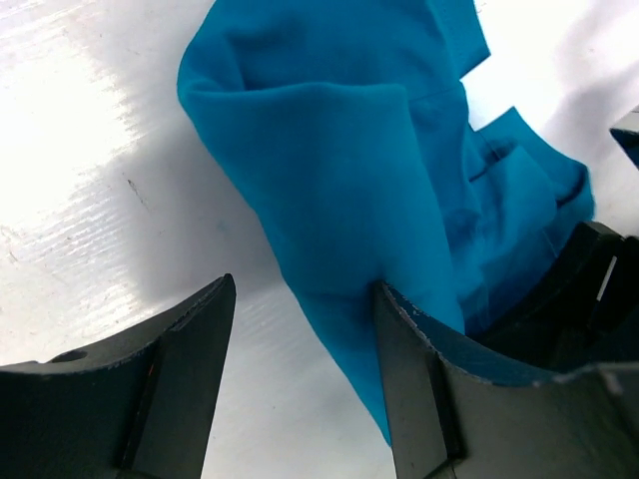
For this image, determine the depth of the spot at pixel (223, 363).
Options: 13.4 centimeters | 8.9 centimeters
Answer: 13.4 centimeters
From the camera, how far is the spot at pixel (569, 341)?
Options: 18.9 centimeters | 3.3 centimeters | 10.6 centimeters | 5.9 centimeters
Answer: 18.9 centimeters
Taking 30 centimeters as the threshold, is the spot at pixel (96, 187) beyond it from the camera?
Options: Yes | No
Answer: No
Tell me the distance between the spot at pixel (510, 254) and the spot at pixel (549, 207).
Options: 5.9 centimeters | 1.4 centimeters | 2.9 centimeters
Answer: 2.9 centimeters
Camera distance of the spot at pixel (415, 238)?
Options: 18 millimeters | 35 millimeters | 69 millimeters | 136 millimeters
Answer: 136 millimeters
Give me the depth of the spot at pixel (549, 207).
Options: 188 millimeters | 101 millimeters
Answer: 188 millimeters
